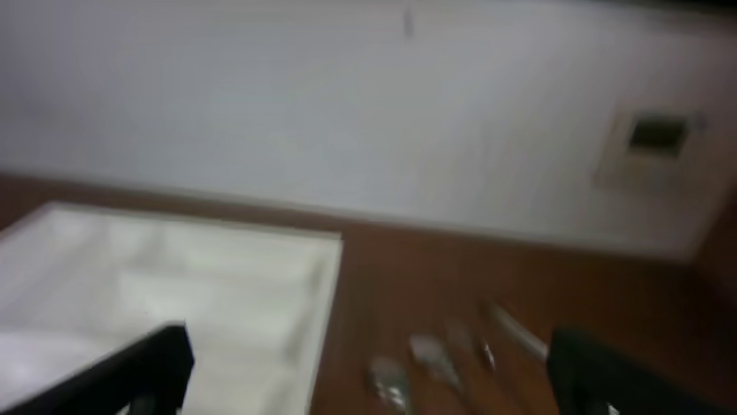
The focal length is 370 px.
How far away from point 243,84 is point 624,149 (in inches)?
24.81

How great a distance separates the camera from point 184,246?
1.777ft

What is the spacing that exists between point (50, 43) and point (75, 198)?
25.1 cm

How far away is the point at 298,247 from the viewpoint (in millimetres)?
537

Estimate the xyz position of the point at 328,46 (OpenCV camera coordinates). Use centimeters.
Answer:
(-5.5, -24.1, 56.3)

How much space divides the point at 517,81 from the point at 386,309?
0.39 m

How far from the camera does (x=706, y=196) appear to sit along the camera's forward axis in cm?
63.3

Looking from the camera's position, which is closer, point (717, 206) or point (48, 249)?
point (48, 249)

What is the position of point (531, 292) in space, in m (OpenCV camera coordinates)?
(0.243, 0.126, 0.544)

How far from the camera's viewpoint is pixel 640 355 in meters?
0.46

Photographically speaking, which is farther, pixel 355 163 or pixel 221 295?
pixel 355 163

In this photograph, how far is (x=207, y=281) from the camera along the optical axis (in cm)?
47.9

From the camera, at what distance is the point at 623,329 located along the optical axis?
49.8 centimetres

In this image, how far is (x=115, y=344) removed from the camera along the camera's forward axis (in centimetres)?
36.5

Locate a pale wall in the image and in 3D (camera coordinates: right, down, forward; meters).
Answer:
(344, 104), at (-0.033, -0.165, 0.607)

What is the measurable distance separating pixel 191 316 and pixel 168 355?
1.336 ft

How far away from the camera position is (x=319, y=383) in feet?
1.27

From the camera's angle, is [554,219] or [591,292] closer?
[591,292]
